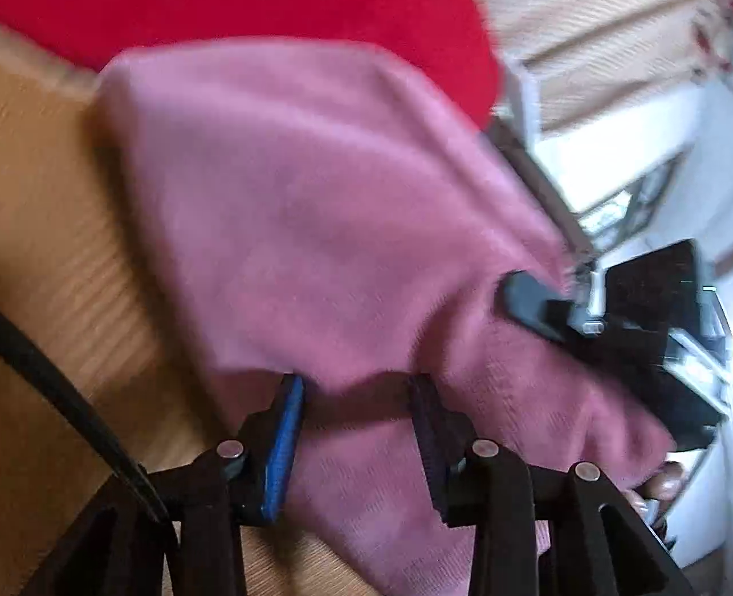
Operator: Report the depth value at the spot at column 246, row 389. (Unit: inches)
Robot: Roughly 5.1 inches.
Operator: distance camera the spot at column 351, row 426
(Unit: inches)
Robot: That's 4.9 inches.
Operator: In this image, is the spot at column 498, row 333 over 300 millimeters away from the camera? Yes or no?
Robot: No.
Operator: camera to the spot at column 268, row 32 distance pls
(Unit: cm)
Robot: Depth: 32.0 centimeters.
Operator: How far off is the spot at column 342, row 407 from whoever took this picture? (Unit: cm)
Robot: Around 12.8 centimeters.
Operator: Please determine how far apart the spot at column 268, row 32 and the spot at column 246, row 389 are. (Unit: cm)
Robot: Somewhere around 40.8 centimeters.
